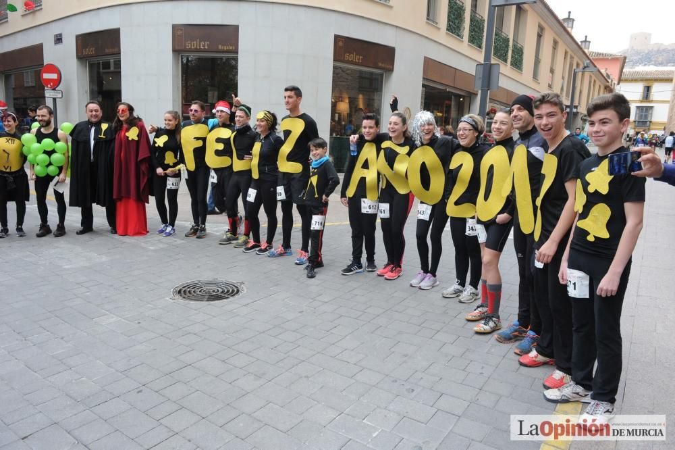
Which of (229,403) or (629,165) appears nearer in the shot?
(629,165)

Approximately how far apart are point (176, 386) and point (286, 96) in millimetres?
4313

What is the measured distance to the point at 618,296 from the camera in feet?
10.3

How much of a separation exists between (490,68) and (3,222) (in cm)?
922

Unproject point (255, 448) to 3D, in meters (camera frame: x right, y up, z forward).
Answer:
(-0.48, -1.31, 2.90)

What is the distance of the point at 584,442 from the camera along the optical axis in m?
3.04

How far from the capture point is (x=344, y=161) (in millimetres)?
16188

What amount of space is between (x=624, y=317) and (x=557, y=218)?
2.13m

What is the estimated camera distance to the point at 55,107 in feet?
53.4

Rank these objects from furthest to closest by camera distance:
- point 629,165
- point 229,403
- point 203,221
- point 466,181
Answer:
point 203,221 > point 466,181 > point 229,403 > point 629,165

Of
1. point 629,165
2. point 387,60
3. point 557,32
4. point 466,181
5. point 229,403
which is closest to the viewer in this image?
point 629,165

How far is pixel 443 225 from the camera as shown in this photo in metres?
5.67

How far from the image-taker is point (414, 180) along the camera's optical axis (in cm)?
572

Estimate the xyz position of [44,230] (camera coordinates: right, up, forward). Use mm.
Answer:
(-4639, -91, 7805)

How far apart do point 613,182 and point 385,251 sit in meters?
4.85

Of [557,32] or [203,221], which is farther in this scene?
[557,32]

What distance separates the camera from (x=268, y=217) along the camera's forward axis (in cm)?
726

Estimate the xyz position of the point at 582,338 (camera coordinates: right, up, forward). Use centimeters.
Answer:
(171, -79, 343)

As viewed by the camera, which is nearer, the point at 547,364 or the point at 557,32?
the point at 547,364

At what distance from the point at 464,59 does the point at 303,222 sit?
15.9m

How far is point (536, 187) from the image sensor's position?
405cm

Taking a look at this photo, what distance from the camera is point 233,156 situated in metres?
7.36

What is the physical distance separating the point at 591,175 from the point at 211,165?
229 inches
